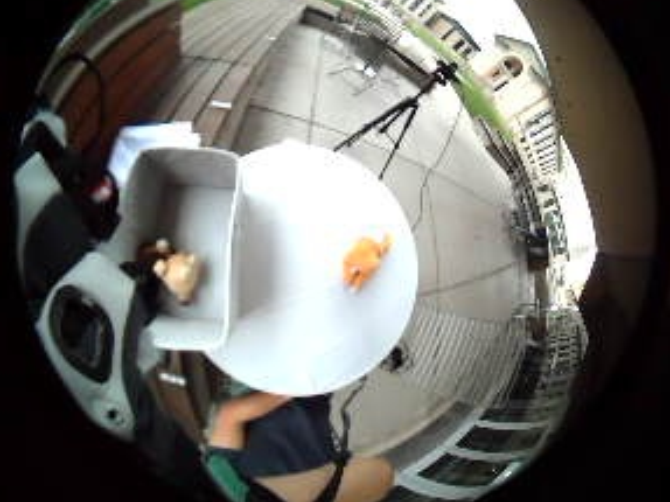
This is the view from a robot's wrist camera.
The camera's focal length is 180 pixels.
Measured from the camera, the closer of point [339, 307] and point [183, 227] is point [183, 227].
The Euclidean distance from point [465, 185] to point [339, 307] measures 320 cm.
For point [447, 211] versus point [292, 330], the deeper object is point [447, 211].
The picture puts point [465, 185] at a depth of 245 cm.
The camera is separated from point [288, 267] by 47 cm.
